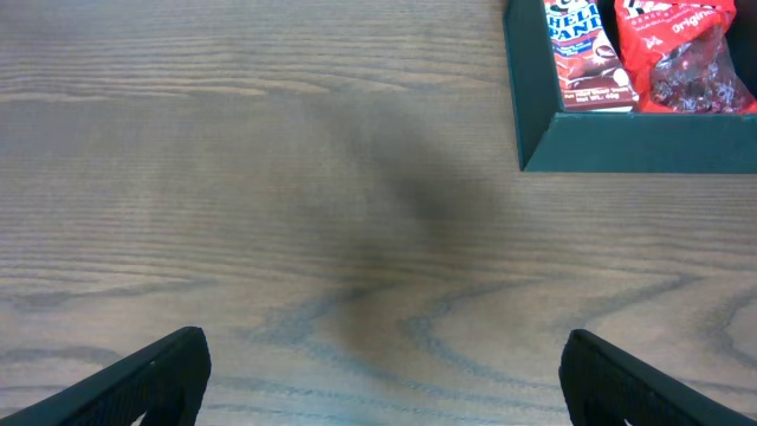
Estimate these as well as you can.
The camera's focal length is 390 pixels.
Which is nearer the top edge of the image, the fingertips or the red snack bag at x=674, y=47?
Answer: the red snack bag at x=674, y=47
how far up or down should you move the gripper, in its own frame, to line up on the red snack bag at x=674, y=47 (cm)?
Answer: up by 5.7 centimetres
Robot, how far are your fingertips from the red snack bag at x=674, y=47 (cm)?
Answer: 36.6 centimetres
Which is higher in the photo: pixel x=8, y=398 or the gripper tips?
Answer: the gripper tips
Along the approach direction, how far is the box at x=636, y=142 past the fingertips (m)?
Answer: 0.195 metres
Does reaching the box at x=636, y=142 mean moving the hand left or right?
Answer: right
